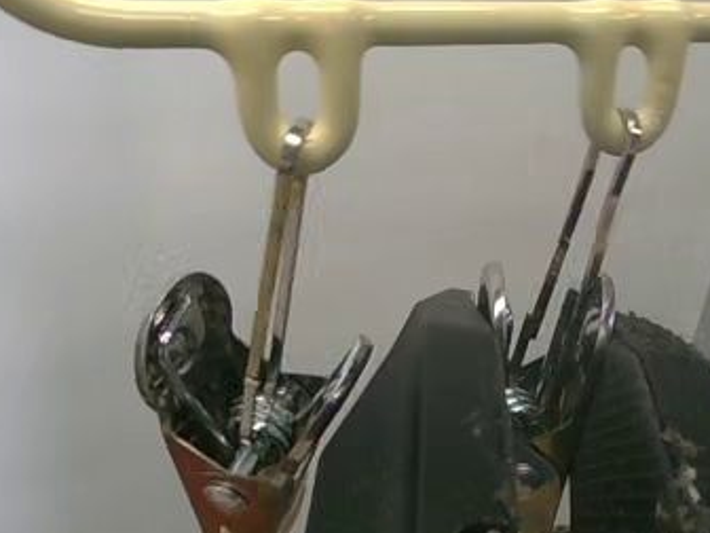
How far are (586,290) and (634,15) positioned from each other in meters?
0.042

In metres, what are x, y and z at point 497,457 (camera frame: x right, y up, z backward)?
(0.012, -0.015, -0.067)

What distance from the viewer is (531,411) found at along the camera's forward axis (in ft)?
0.301

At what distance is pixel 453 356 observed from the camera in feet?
0.260

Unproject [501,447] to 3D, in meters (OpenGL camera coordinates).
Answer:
(0.012, -0.015, -0.068)

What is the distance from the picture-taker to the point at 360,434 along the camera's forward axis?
0.245ft

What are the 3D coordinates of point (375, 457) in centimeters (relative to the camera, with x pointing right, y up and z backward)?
(0.2, -1.6, -7.0)

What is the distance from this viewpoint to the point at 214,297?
0.123 m

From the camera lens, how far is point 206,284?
0.123 meters

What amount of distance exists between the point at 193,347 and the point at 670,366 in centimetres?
6.7

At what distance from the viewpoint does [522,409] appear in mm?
92

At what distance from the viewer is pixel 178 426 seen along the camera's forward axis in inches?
4.57

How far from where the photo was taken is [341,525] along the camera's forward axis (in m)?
0.066

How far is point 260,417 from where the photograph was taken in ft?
0.369
